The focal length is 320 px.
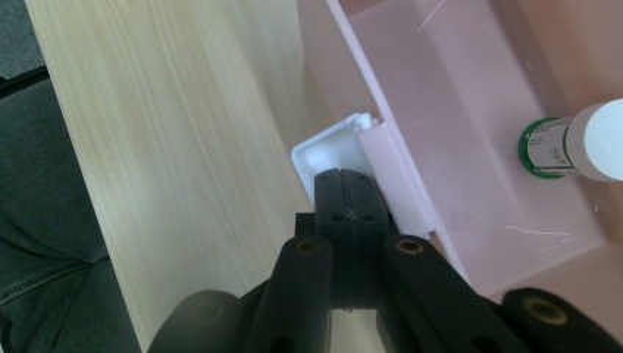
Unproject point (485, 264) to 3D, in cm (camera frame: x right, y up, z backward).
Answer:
(11.3, -5.7, -20.6)

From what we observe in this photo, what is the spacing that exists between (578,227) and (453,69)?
5.10 inches

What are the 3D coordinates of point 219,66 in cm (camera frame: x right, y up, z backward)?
(-6.2, 7.4, -21.7)

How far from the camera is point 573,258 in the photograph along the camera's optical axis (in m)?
0.20

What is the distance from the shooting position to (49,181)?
11.36 inches

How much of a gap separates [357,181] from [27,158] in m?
0.33

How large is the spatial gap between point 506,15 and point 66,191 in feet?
1.25

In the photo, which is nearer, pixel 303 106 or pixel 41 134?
pixel 303 106

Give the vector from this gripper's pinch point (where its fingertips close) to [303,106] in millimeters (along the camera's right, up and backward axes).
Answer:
(-14, 53, -102)

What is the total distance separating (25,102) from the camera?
29.3 centimetres

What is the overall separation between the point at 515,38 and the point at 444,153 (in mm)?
88

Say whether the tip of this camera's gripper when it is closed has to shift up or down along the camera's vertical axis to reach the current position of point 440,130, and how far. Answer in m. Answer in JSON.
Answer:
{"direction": "up", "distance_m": 0.036}

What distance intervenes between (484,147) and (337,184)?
15.0 centimetres

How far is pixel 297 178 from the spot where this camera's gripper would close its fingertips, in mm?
102

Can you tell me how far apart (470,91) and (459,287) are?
0.18 meters

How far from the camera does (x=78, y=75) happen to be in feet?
0.72

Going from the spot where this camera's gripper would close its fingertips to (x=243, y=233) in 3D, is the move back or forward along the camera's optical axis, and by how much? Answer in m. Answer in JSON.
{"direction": "forward", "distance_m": 0.100}

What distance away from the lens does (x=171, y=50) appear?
0.715 feet

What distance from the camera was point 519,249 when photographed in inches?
8.08

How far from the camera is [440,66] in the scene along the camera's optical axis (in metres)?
0.21

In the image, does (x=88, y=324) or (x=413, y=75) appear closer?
(x=413, y=75)

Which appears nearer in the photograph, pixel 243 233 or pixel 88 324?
pixel 243 233

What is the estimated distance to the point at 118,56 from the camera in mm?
219

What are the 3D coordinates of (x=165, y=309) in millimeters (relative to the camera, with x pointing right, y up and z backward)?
(-97, -89, -213)

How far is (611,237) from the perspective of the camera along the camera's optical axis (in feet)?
0.66
